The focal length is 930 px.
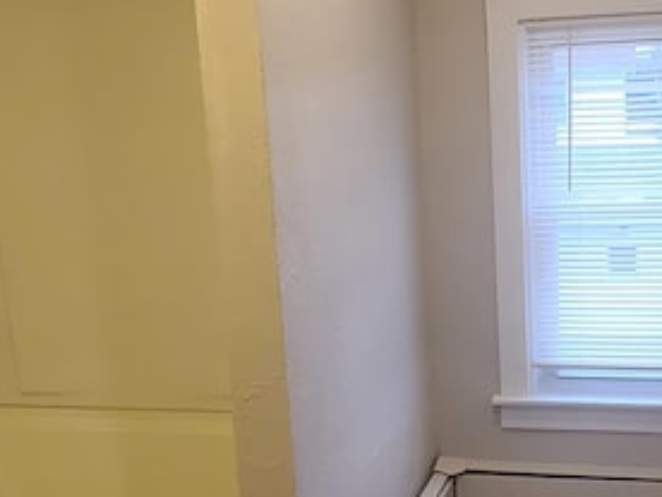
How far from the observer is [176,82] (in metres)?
2.79

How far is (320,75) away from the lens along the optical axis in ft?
7.15

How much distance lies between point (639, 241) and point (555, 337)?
435 mm

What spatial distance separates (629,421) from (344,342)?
1.19 metres

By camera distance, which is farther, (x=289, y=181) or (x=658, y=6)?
(x=658, y=6)

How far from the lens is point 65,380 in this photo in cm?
308

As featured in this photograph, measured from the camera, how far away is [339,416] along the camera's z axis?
7.49 feet

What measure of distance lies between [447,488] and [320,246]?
128 cm

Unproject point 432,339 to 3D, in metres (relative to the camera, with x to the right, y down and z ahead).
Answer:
(0.35, 0.31, 3.15)

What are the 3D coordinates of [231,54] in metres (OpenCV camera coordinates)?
(-0.19, -0.38, 1.88)

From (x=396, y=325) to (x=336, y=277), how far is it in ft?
1.86

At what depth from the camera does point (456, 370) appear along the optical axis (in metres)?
3.15

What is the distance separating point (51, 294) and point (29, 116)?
54 centimetres

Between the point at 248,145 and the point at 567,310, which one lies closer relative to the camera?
the point at 248,145

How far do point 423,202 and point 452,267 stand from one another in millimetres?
237

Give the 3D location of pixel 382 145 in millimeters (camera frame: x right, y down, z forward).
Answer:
(150, -292, 2652)

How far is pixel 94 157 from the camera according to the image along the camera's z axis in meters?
2.92

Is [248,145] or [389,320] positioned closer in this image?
[248,145]

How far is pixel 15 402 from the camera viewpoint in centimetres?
317

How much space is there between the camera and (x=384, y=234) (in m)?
2.67

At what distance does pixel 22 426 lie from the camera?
3120 millimetres
